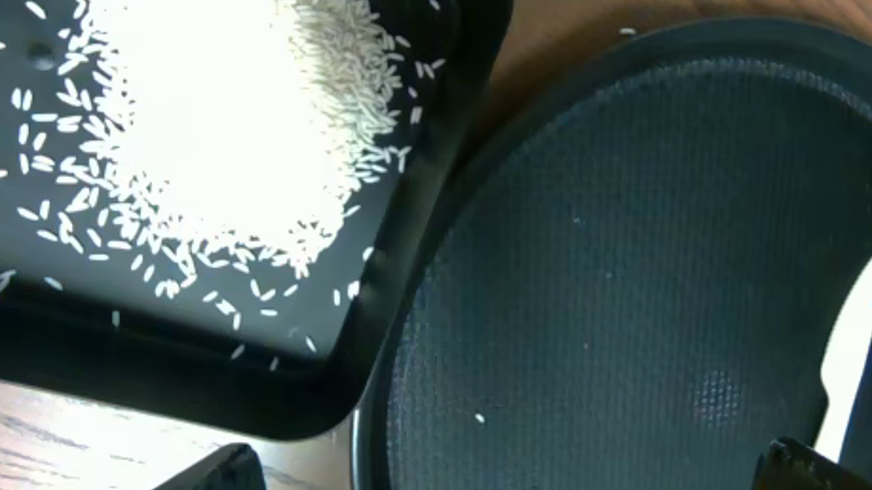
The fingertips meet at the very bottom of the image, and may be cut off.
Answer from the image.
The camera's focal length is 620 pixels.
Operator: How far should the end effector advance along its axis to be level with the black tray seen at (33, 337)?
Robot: around 10.4 centimeters
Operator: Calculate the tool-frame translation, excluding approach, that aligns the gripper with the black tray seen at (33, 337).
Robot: 16.3 centimeters left, 4.5 centimeters down
